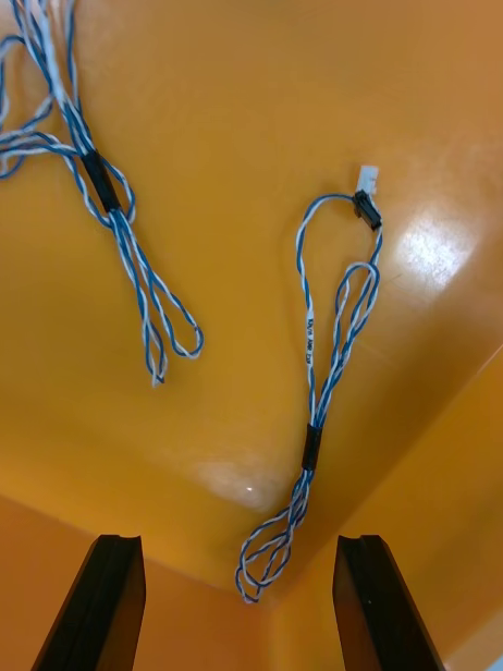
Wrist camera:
farther-by point [327, 514] vs the yellow bin at [272, 88]: 56 millimetres
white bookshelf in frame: No
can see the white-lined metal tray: No
point [124, 287] distance from viewpoint: 148 millimetres
